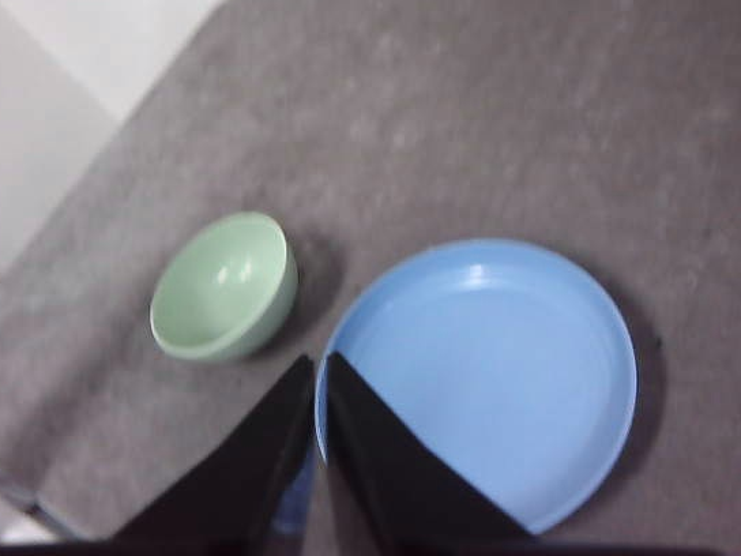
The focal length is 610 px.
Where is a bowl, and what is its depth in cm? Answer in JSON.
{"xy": [225, 285], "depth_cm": 56.4}
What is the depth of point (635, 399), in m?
0.318
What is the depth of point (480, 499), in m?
0.074
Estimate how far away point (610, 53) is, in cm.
51.0
